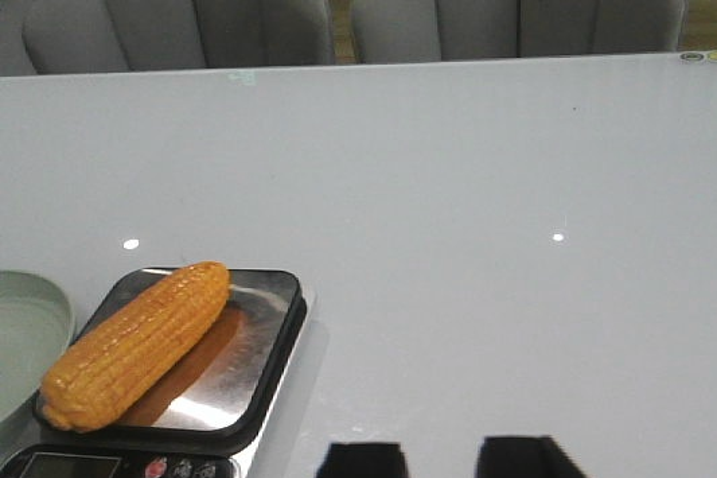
width of the corn near x=117, y=360 in scene: 45 millimetres
which nearer the corn near x=117, y=360 vs the plate near x=36, y=317: the corn
length estimate for the corn near x=117, y=360: 133 millimetres
the scale near x=166, y=470 ↔ the plate near x=36, y=317 distance: 216 millimetres
